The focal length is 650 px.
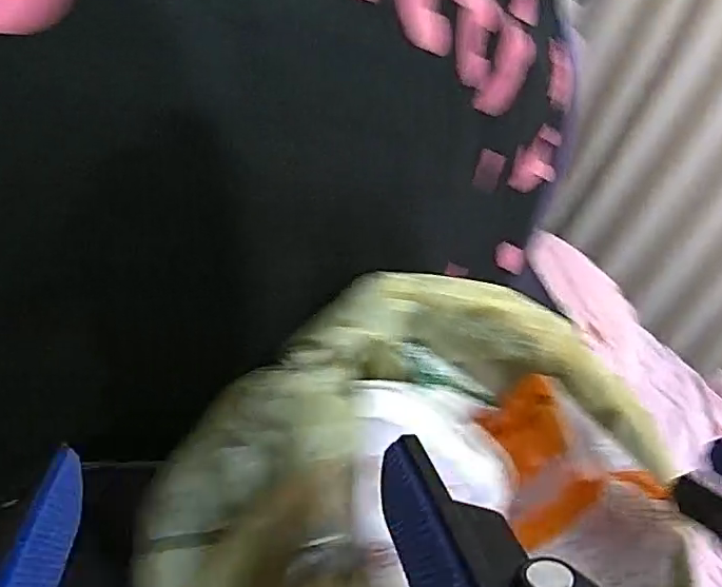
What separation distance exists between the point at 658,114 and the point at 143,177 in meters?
1.885

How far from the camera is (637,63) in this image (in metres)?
1.703

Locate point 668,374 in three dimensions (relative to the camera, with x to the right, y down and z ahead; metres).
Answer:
(0.757, 0.188, 1.443)

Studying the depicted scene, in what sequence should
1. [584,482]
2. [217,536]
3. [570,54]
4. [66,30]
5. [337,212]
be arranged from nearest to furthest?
1. [66,30]
2. [217,536]
3. [337,212]
4. [584,482]
5. [570,54]

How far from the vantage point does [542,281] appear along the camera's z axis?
1.117 metres

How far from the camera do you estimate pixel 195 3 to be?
0.570 ft

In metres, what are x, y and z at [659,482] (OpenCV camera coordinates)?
(0.157, 0.093, 0.298)

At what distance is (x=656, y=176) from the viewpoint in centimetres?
178.9

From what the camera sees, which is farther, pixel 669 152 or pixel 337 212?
pixel 669 152

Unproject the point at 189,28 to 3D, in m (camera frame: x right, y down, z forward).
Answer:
(-0.047, -0.078, 0.173)

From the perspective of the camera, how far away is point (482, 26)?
1.128 feet

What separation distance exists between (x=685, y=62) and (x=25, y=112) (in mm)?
1922

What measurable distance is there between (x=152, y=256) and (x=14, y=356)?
0.170 feet

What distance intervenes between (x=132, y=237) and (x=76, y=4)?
70 mm

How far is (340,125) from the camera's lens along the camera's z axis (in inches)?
9.51

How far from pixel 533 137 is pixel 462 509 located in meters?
0.673

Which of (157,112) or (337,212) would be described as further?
(337,212)

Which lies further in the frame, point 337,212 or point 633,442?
point 633,442

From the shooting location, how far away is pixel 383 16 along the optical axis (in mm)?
257

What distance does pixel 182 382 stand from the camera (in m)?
0.221

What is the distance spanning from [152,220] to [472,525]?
13.1 cm

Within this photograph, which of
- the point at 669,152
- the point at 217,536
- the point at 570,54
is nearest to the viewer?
the point at 217,536

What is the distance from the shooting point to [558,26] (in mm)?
827
